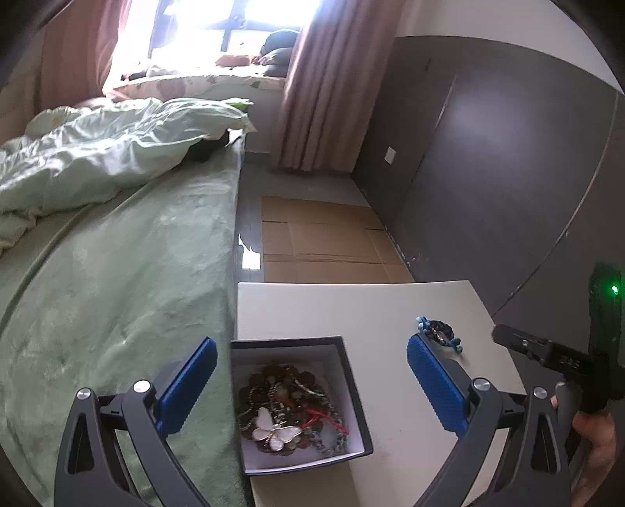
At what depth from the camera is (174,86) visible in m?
1.006

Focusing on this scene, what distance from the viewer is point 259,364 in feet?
0.723

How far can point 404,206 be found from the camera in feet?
3.805

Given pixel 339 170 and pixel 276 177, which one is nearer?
pixel 276 177

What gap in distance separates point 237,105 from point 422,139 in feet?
3.017

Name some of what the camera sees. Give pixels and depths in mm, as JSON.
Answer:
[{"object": "box", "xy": [352, 384], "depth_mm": 191}]

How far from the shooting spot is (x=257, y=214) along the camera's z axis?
3.891 feet

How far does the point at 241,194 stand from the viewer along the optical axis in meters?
1.285

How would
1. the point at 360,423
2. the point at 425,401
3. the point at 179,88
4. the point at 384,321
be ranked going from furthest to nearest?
the point at 179,88 → the point at 384,321 → the point at 425,401 → the point at 360,423

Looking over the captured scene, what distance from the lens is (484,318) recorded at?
36.1cm

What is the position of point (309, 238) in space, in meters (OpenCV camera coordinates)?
(-0.013, -0.137, 1.140)

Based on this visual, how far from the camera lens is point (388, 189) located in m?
1.291

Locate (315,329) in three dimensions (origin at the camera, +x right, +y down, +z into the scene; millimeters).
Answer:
(4, 77, 288)

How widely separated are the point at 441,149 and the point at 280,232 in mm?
850

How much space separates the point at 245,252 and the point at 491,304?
0.977 metres

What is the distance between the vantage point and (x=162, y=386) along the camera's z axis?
6.4cm

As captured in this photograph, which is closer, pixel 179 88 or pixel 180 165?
pixel 180 165

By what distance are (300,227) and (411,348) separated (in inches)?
43.88
